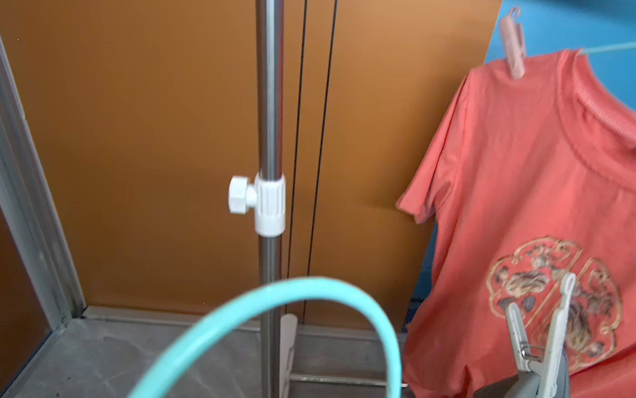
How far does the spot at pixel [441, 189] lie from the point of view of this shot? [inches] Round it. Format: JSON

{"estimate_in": 18}

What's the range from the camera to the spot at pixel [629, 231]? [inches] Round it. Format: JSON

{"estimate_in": 12}

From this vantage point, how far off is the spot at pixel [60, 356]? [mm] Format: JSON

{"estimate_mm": 655}

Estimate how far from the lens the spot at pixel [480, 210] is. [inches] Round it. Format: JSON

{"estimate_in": 17}

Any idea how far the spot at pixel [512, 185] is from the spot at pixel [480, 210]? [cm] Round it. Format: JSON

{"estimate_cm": 5}

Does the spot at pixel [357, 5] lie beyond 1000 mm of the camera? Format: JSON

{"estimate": false}

